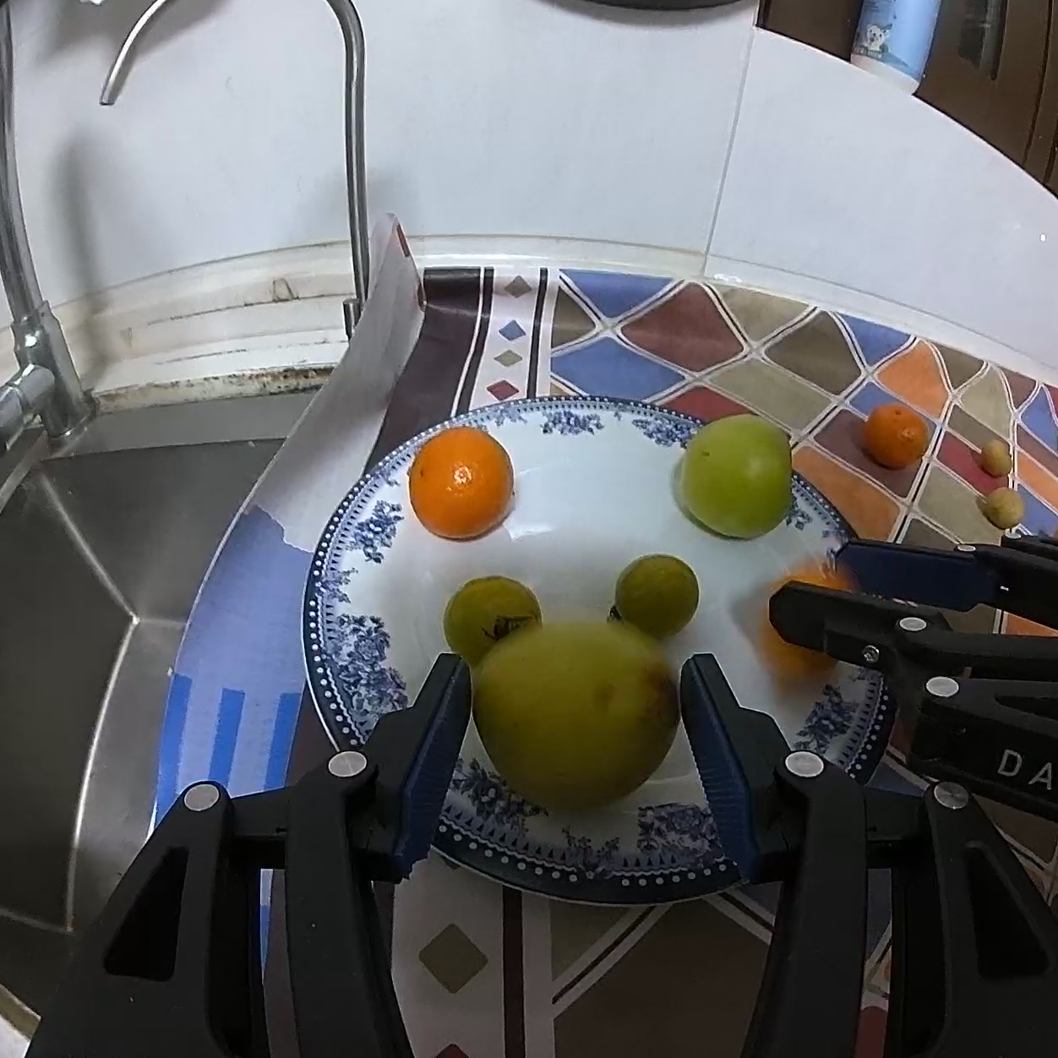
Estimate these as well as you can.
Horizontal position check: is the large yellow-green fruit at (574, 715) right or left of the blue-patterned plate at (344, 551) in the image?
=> right
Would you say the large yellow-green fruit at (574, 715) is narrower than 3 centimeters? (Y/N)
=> N
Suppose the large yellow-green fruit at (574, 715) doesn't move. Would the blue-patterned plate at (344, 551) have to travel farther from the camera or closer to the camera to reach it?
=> closer
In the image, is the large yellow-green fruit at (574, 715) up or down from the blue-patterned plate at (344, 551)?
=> down
